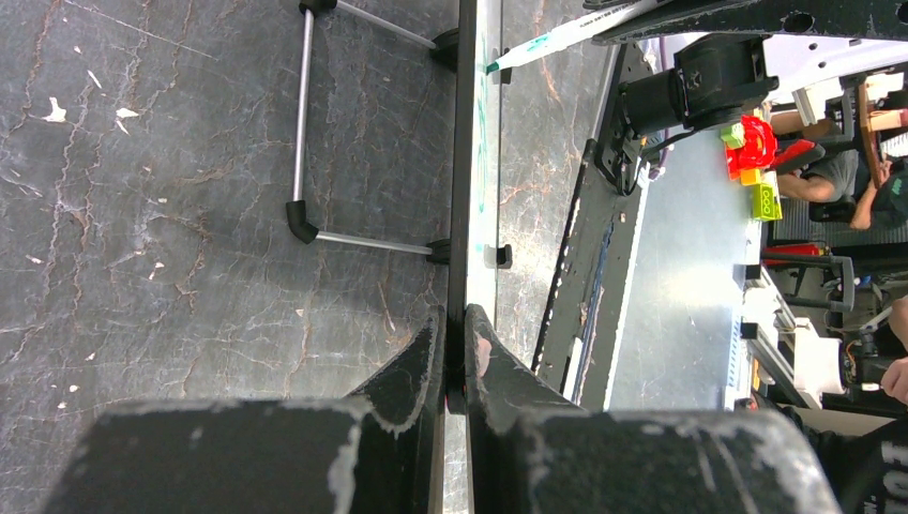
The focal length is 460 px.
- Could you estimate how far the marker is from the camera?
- 0.204 m from the camera.
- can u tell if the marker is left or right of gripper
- It's right for the marker.
